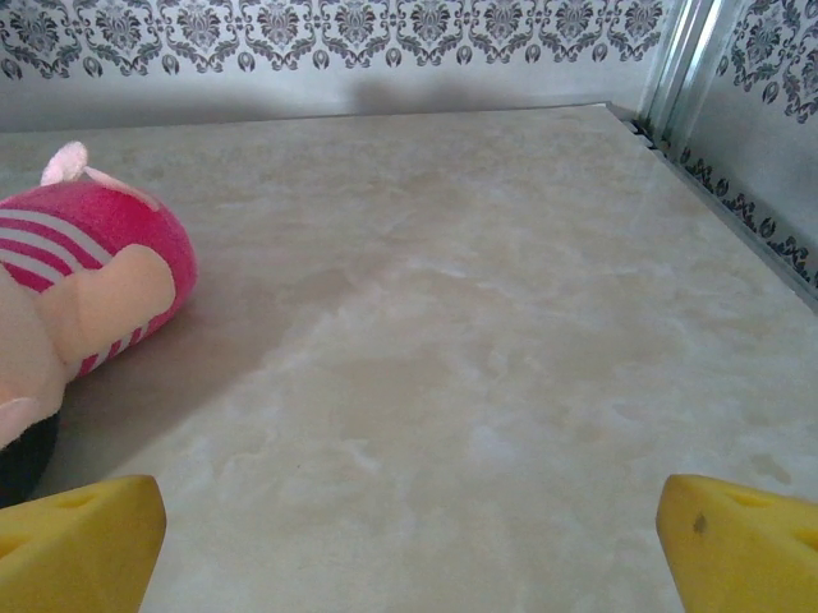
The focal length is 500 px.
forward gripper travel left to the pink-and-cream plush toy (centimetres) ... 11.1
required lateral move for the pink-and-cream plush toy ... left
